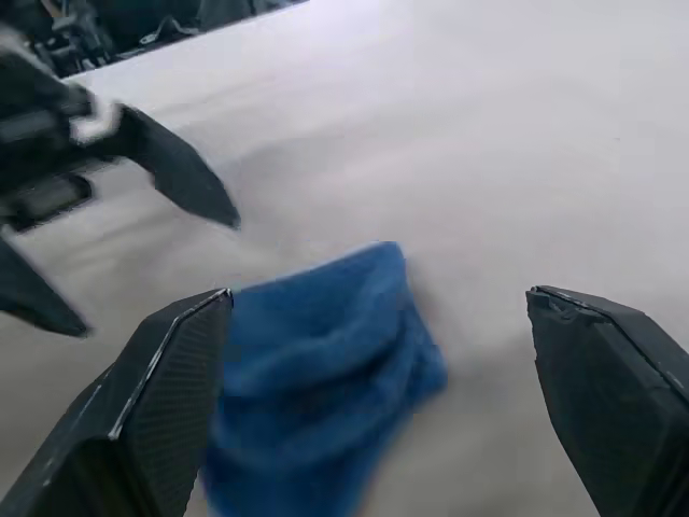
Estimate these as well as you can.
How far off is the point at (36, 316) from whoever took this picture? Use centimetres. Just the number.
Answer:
12.8
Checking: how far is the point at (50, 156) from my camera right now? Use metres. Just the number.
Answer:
0.165
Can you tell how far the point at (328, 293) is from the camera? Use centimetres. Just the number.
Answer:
16.1
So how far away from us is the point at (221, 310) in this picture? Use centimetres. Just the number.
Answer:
9.5
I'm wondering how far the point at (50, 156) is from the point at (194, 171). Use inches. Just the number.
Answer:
2.1
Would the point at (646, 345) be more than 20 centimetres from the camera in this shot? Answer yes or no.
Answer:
no
